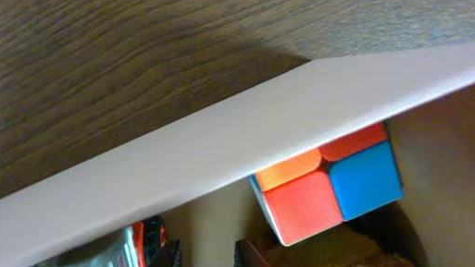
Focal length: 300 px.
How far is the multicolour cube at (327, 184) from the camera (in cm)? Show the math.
True size ≈ 4.9 cm
Edge pixels: (264, 212), (393, 157)
Size in the image = sqrt((393 - 264)^2 + (212 - 157)^2) = 140 px
Distance from the camera = focal length * true size / size in the image = 300 * 4.9 / 140 = 10.5 cm
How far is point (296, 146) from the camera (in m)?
0.055
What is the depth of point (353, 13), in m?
0.146
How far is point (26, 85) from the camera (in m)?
0.144
